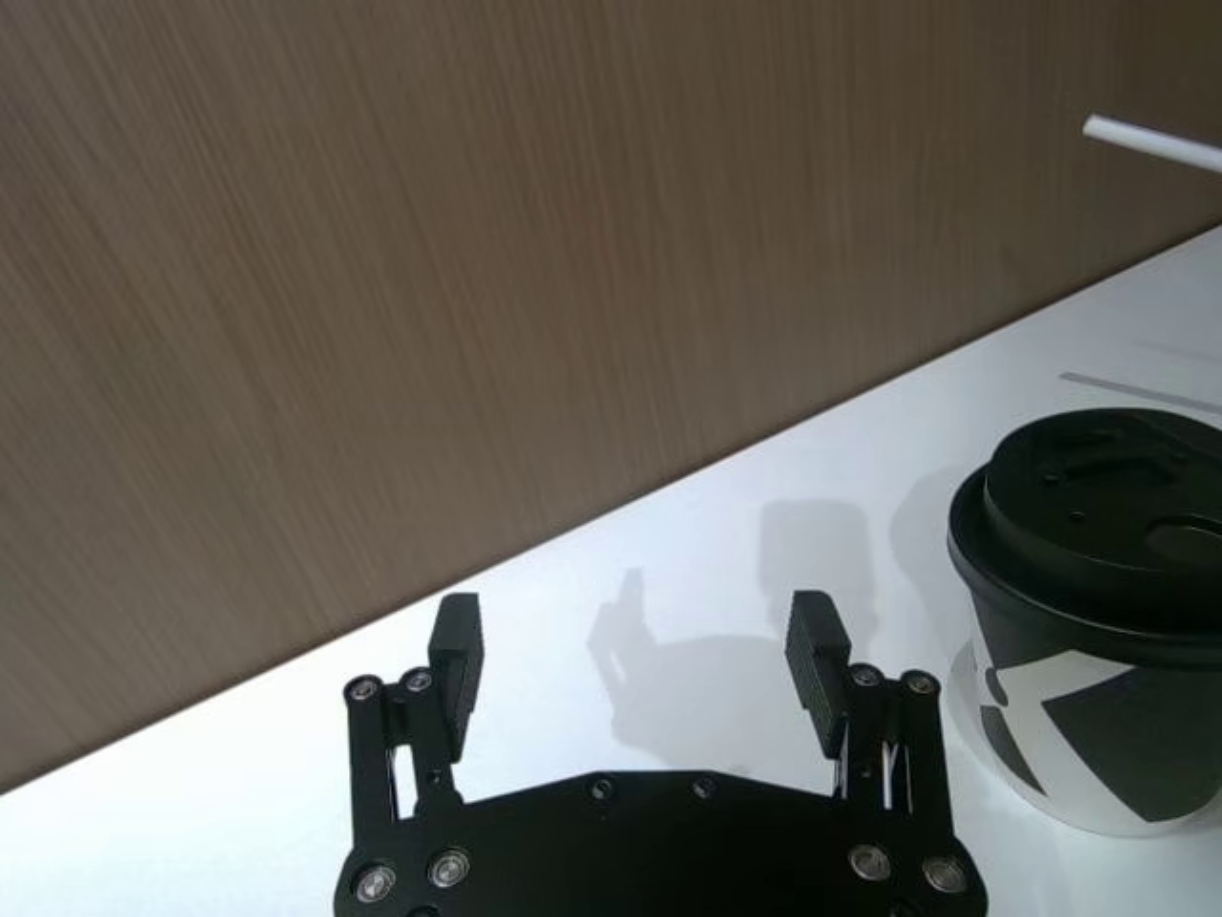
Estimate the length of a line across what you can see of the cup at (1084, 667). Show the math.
Physical span ≈ 12.5 cm
Endpoints: (1084, 411), (1084, 828)
Span in pixels = 828 - 411 = 417 px
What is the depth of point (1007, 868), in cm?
22.1
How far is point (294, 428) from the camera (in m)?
0.34
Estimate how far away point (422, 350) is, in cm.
34.9
